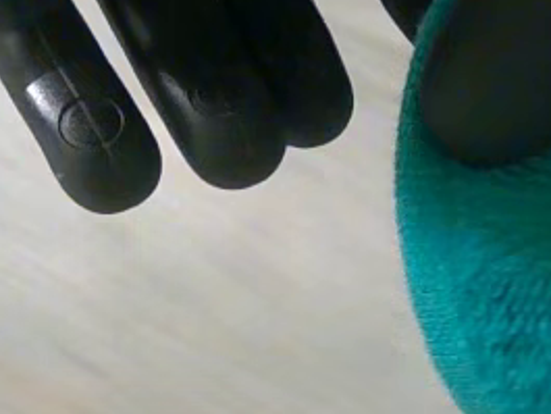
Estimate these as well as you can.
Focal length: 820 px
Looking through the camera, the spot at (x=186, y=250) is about 60.6 cm away.
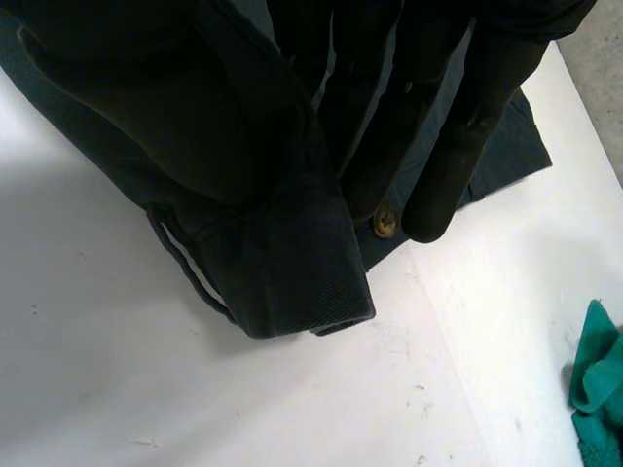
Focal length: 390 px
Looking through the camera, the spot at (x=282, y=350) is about 16.8 cm away.
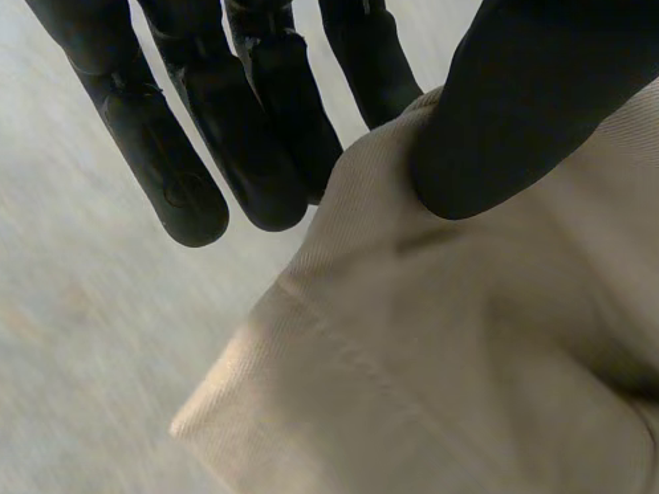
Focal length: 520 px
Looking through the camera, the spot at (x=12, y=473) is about 54.9 cm away.
